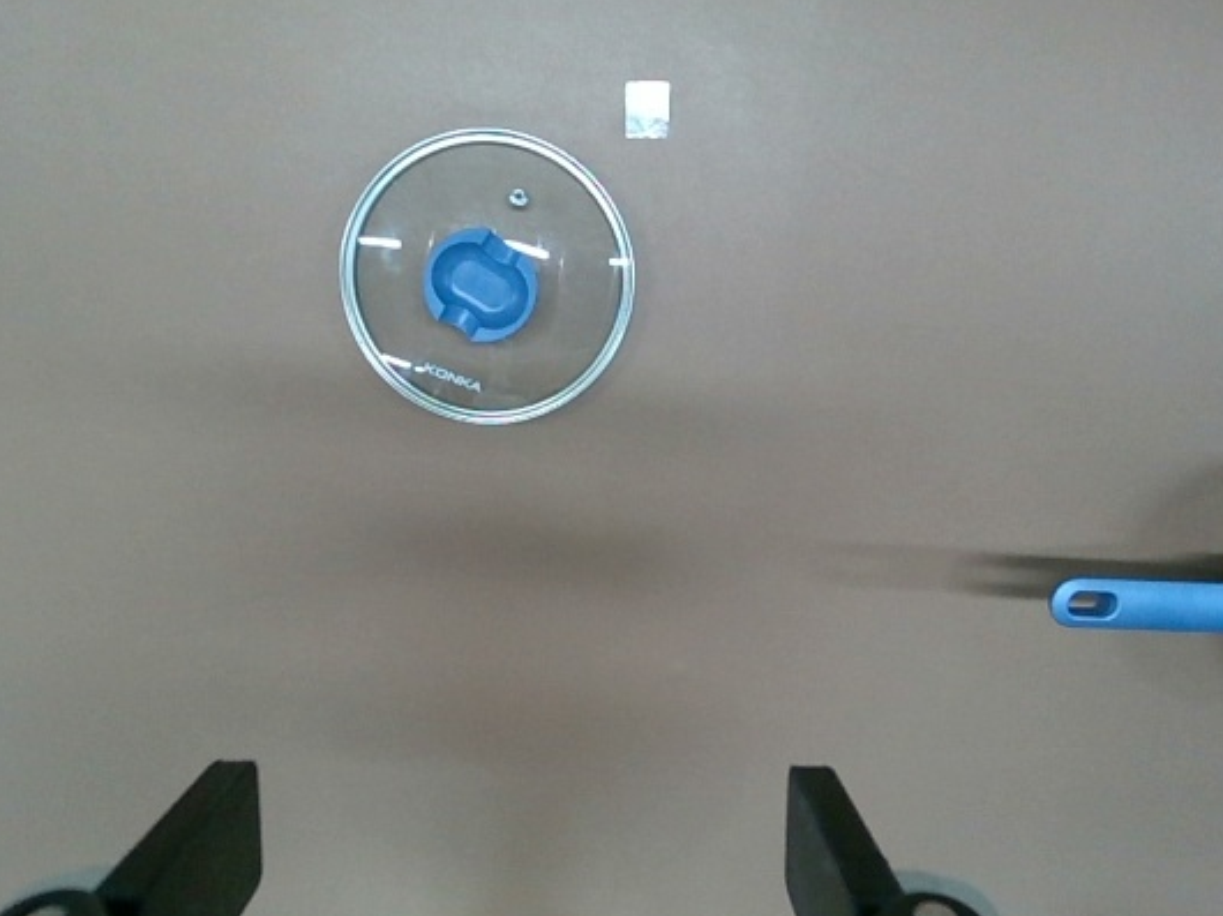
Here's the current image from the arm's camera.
I'm curious how wide the lid at x=488, y=275 is. Tell me briefly.
Answer: The lid at x=488, y=275 is approximately 17.1 cm in width.
How much distance separates the camera from the small white tag at x=647, y=104? Answer in a sentence.
Answer: The photo places the small white tag at x=647, y=104 at a depth of 51.1 cm.
